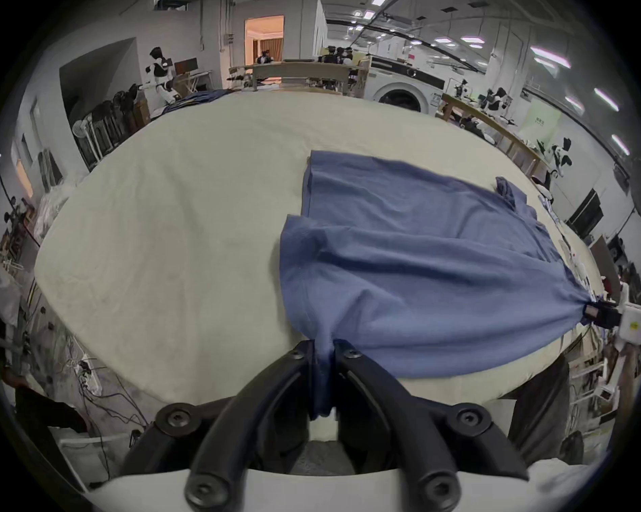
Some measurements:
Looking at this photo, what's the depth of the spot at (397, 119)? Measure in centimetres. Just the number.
54.1
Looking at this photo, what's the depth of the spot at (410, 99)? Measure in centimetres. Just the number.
101.1
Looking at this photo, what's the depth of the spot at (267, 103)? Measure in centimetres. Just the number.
51.0
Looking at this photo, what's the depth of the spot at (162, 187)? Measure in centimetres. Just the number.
22.0
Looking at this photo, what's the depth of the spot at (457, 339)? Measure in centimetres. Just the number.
12.9
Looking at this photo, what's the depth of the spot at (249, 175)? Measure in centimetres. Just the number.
23.9
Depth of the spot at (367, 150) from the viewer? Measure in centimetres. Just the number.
31.5
